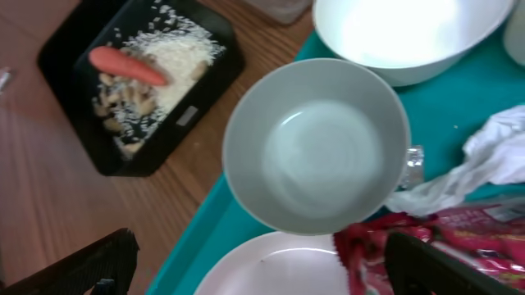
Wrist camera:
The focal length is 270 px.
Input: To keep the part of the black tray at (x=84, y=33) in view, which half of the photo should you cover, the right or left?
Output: right
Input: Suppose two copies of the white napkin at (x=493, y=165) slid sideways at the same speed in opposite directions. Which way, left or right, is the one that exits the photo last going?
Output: left
